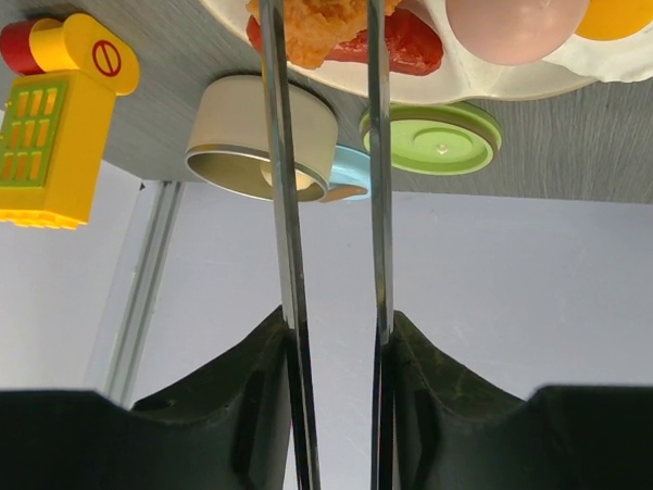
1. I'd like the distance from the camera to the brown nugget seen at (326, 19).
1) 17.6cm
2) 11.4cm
1
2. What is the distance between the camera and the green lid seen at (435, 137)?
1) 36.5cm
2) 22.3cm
1
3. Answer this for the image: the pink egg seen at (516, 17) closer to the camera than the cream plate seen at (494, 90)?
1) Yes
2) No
1
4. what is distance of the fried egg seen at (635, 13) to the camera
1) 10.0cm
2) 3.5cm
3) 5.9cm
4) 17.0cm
4
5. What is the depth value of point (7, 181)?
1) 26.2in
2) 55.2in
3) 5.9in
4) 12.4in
4
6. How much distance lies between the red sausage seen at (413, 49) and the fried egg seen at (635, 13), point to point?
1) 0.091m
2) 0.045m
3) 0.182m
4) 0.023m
1
